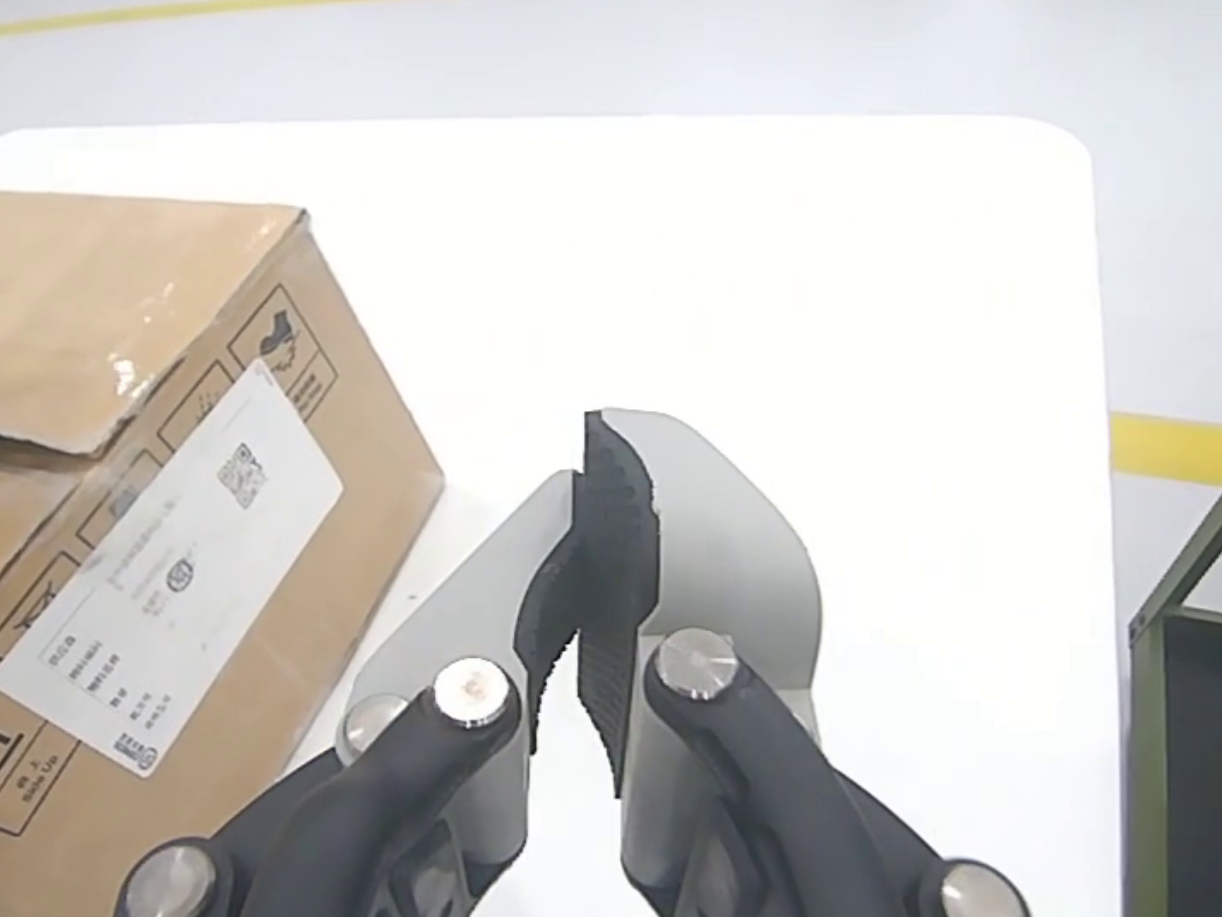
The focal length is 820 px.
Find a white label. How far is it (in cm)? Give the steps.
Position in the image: (132, 641)
Endpoints: (65, 729), (309, 432)
Size in pixels = √((309 - 65)² + (729 - 432)²) = 384 px
Physical size ≈ 12.9 cm
Depth = focal length · physical size / size in pixels = 820 · 12.9 / 384 = 27.5 cm
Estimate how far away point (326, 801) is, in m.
0.075
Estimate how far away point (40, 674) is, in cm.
23.9
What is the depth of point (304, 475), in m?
0.326
